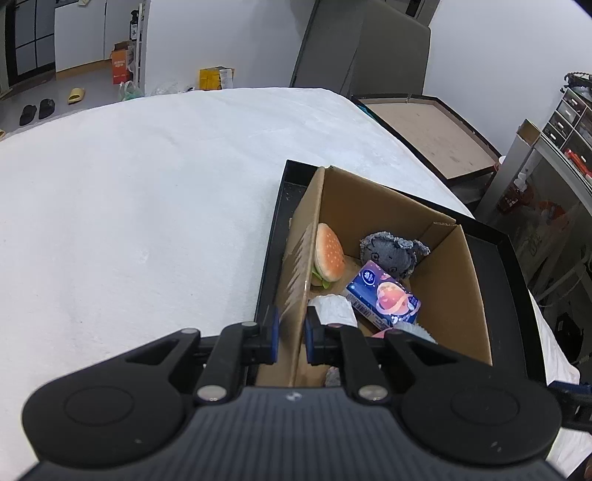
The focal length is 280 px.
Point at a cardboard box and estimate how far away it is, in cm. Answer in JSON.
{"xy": [356, 207], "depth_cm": 24.2}
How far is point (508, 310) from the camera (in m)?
0.315
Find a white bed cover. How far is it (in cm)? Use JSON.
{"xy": [136, 211], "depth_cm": 27.4}
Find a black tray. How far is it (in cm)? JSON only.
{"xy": [517, 351], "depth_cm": 27.4}
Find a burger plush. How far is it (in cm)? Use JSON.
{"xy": [329, 262], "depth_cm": 22.5}
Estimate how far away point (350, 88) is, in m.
0.681
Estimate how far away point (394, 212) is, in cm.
24.0
